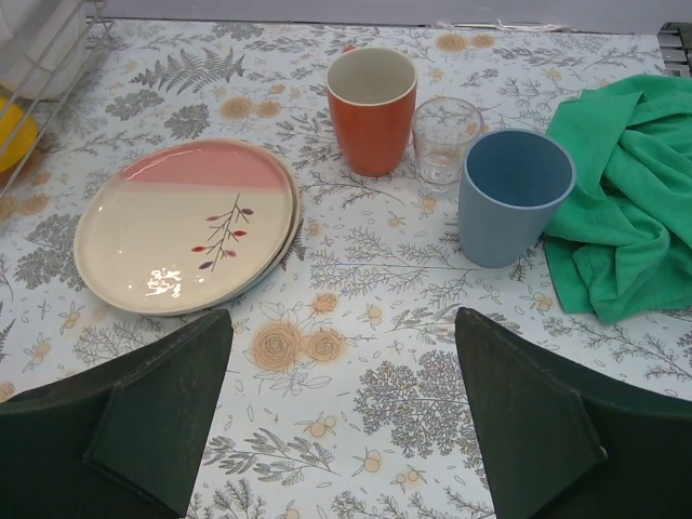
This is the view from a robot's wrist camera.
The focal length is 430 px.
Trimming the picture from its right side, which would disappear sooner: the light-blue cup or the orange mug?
the light-blue cup

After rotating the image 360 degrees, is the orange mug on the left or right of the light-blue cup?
left

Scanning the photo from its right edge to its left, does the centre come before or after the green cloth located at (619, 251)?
after

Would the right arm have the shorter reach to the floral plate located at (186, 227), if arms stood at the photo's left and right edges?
no

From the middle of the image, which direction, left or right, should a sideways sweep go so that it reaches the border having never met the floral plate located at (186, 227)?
right

